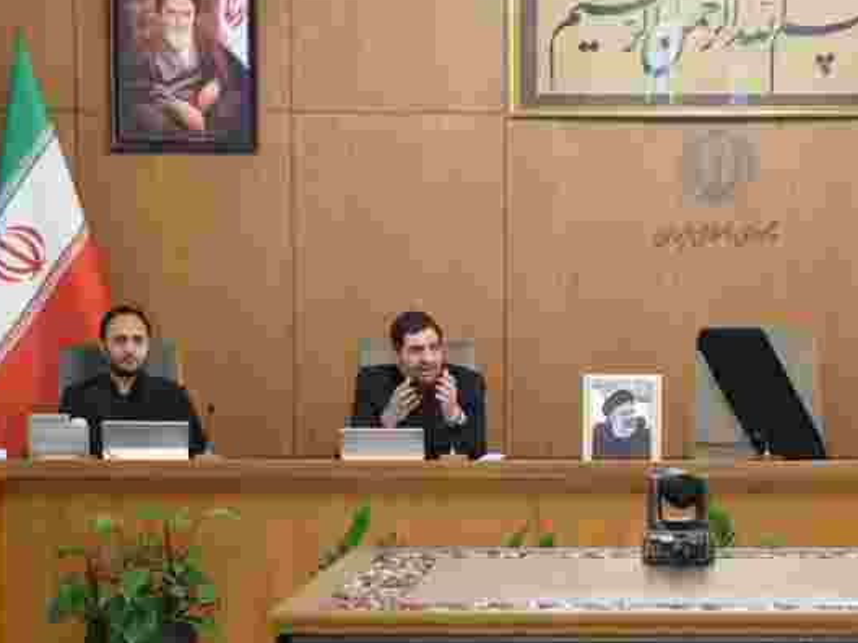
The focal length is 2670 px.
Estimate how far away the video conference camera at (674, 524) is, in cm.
541.4
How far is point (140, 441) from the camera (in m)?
9.070
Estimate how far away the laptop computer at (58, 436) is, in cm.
911.7
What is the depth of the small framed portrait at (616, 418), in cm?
918.8
